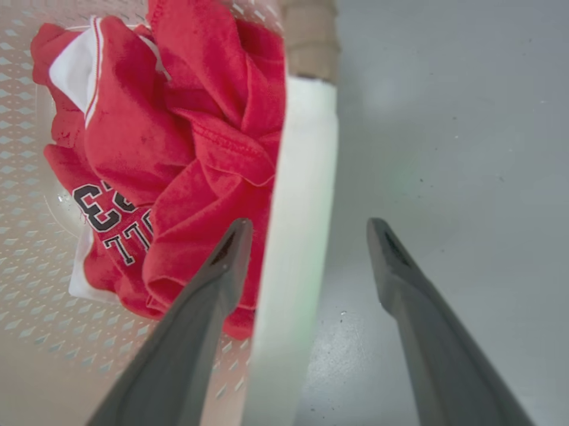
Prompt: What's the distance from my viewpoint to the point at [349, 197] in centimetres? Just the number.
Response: 24

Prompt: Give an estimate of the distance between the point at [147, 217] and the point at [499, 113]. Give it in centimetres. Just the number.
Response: 25

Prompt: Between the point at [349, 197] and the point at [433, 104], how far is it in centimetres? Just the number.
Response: 9

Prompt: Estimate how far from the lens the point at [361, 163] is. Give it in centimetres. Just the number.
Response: 23

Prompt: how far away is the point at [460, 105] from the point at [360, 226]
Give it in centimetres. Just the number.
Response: 12

